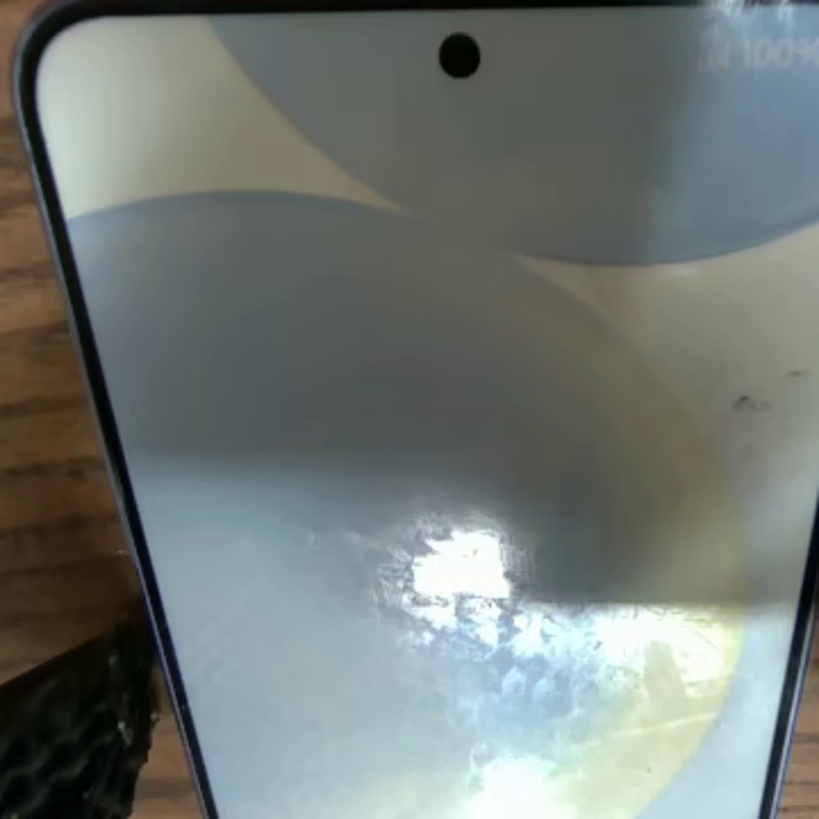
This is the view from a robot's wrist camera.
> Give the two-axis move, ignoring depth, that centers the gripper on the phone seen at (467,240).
Left: 0.003 m, up: 0.057 m.
